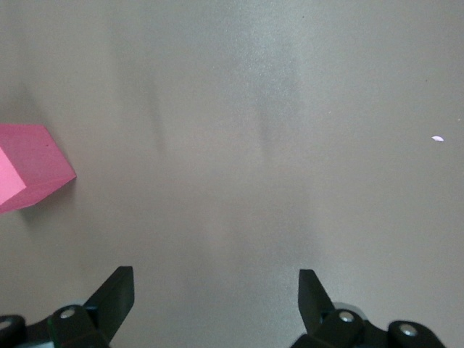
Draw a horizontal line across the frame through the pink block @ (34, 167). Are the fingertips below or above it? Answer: below
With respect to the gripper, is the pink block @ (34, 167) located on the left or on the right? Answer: left
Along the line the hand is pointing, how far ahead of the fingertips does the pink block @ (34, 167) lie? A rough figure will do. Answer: 8 centimetres
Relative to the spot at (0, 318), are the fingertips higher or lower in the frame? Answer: higher
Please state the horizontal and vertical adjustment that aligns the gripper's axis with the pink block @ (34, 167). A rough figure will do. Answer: left 16 centimetres / up 6 centimetres
